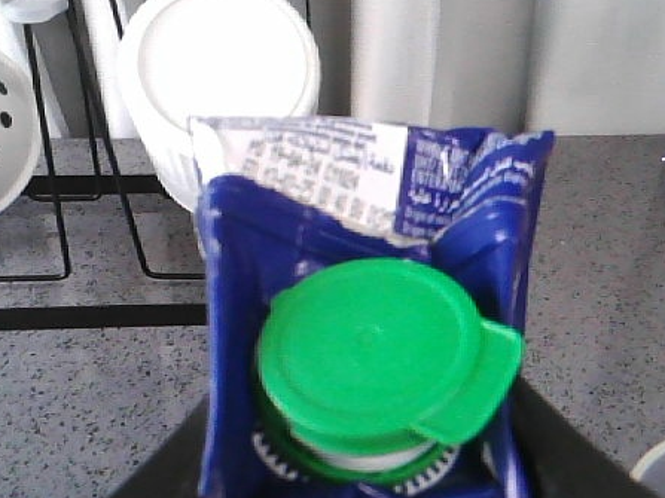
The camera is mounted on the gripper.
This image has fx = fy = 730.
- camera range to the spot at (308, 260): 9.9 centimetres
- depth to the spot at (418, 110): 52.0 centimetres
- measured depth of the spot at (158, 460): 9.0 centimetres
- range to the spot at (206, 452): 8.7 centimetres
- the spot at (583, 301) z-depth: 38.8 centimetres
- range to the spot at (457, 439): 8.3 centimetres
- estimated depth of the spot at (442, 281): 9.2 centimetres
